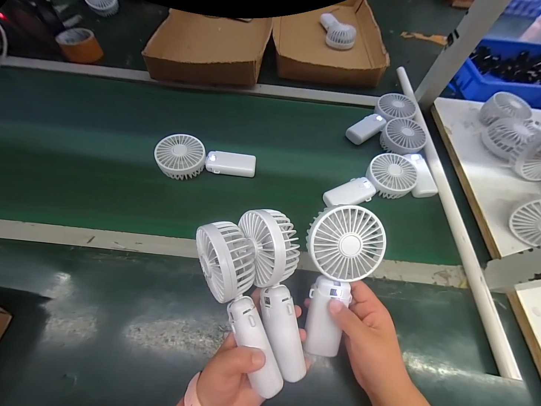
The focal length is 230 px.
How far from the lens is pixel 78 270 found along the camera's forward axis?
330 mm

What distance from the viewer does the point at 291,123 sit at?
1.716 feet

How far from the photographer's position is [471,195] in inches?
16.89

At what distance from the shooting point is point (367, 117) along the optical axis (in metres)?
0.53

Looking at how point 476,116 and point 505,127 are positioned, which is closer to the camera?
point 505,127

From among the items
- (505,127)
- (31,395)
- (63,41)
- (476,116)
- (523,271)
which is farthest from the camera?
(63,41)

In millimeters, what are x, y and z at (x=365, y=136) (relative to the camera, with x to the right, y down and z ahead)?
(207, -144, 495)

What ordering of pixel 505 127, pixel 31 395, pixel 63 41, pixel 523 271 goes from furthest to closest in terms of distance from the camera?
pixel 63 41, pixel 505 127, pixel 523 271, pixel 31 395

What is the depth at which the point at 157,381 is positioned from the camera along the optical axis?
286 mm

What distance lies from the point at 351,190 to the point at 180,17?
0.70 metres

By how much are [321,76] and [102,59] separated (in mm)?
600

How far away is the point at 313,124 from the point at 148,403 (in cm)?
55.4

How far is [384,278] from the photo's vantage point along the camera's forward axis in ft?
1.18

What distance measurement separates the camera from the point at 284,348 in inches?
9.57

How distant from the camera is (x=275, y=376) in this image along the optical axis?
0.23m

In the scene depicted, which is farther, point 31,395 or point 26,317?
point 26,317

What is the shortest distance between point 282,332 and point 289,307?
0.090 ft

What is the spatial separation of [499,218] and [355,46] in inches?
24.29

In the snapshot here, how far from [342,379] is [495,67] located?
896mm

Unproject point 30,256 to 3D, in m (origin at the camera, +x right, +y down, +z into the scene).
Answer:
(-0.409, 0.092, 0.387)

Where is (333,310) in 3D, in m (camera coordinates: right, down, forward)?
(0.072, 0.122, 0.258)

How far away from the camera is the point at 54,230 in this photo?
42.7 centimetres

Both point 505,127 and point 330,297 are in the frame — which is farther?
point 505,127
